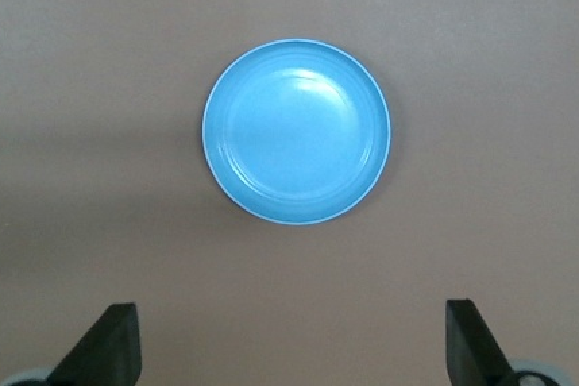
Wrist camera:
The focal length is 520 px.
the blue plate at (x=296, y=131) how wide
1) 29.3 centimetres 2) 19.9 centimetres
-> 2
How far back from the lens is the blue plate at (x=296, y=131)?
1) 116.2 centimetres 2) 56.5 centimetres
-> 2
